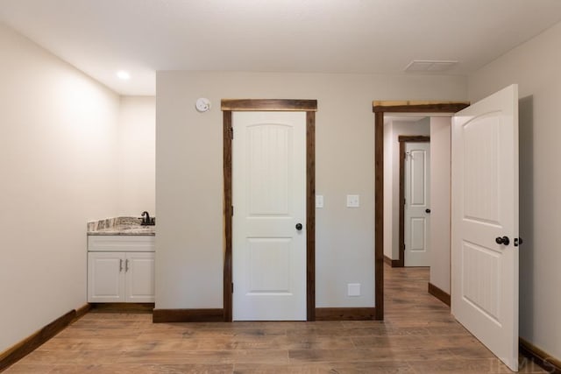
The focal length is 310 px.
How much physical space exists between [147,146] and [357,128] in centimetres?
254

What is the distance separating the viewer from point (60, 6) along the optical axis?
1924 mm

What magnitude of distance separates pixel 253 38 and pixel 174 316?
2.57m

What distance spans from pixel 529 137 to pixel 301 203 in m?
1.91

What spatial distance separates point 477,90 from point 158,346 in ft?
12.0

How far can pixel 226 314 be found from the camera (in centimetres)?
296

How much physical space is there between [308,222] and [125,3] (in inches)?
86.9

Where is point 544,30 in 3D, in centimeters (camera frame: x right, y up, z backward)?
(190, 113, -221)

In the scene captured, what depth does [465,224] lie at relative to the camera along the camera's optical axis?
2738 mm

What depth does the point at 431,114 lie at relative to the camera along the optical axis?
3.04 meters

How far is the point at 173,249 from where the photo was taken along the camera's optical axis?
2.94 meters

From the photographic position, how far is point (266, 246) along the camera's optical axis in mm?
3002

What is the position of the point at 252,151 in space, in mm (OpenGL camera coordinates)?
(-277, 341, -2986)

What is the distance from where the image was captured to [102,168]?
11.3 feet

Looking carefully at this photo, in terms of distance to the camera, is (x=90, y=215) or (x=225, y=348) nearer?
(x=225, y=348)

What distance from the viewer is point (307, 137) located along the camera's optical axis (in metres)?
2.97

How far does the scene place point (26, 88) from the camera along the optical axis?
7.85 ft

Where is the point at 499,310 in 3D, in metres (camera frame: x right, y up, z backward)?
(1.64, -0.93, -2.30)

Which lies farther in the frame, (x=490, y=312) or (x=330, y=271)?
(x=330, y=271)

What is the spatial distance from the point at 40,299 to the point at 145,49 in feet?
7.32

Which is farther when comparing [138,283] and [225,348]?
[138,283]
